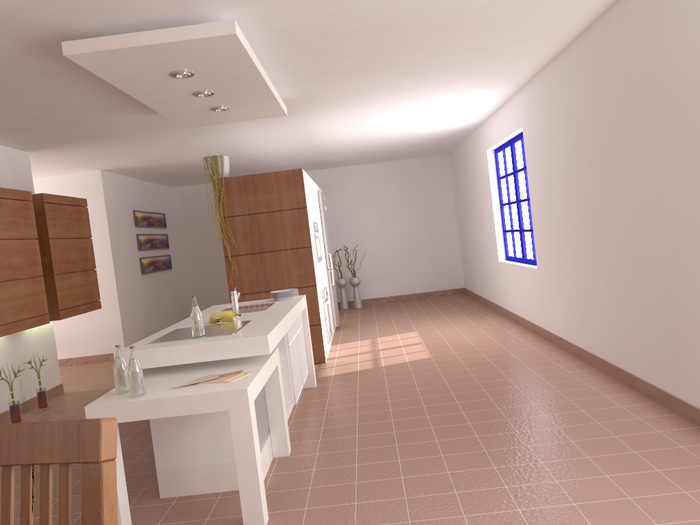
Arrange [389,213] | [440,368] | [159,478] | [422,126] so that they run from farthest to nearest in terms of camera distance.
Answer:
[389,213] > [422,126] > [440,368] > [159,478]

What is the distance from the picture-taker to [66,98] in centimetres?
441

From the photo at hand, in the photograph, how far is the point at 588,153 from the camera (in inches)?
175

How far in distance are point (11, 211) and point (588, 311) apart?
483cm

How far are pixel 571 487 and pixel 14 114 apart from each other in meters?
4.61

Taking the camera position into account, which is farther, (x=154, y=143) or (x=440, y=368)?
(x=154, y=143)

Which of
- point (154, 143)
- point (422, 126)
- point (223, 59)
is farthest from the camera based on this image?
point (422, 126)

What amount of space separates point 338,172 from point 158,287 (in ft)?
12.0

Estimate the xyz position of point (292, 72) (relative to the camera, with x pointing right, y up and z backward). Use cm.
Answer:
(-42, 139, -444)

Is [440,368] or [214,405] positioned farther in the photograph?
[440,368]

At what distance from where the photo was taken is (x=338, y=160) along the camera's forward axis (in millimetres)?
9790

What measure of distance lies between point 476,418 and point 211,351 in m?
1.79

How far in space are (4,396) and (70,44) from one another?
11.7 ft

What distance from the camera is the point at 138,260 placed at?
8844 millimetres

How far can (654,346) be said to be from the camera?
3.77m

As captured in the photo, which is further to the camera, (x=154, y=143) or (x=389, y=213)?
(x=389, y=213)

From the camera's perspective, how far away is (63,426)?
0.82 m

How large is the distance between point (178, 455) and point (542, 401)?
7.80ft

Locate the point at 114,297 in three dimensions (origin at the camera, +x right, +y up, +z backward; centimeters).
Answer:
(-309, -46, -796)

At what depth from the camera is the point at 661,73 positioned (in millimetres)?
3308

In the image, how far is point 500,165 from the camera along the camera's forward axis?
25.6 ft

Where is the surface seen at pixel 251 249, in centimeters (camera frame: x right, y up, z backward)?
(-101, 13, -618)

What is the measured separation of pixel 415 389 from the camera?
4.79 m
